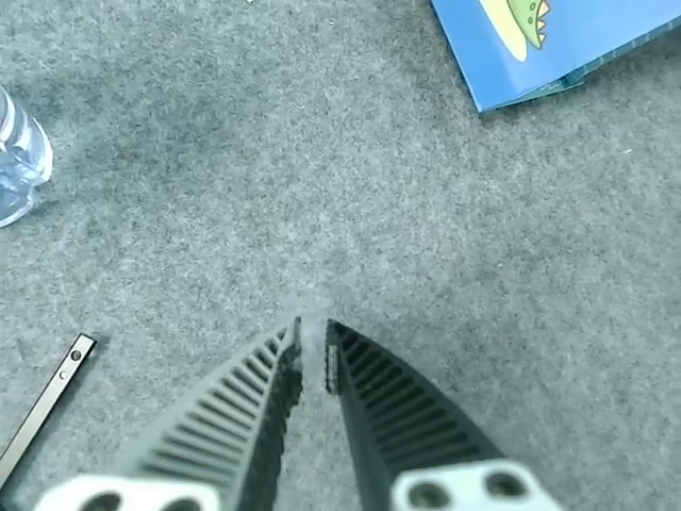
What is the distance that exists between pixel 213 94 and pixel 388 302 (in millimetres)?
133

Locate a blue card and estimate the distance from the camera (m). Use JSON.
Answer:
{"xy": [553, 43], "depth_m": 0.216}

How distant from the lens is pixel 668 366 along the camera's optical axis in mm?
255

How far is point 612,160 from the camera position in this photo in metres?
0.27

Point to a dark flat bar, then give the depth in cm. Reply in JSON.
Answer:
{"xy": [47, 399], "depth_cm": 19.6}

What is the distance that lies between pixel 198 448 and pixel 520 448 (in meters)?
0.20

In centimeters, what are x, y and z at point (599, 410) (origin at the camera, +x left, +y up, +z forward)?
(-13.2, -7.8, 24.4)

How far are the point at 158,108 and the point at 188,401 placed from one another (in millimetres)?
175

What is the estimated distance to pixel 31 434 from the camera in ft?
0.63

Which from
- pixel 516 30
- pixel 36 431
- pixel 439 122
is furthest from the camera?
pixel 439 122

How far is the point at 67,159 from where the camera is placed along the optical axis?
0.22m

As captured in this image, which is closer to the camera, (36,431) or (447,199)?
(36,431)

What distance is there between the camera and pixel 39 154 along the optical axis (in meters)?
0.20

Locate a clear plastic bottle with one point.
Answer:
[18,160]

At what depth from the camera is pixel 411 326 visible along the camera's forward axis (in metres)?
0.23

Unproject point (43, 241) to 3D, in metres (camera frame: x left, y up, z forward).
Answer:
(0.130, 0.007, 0.211)

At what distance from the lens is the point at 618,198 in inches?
10.40

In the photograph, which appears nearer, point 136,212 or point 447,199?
point 136,212

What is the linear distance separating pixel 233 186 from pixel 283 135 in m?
0.04

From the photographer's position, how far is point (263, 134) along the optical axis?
235mm
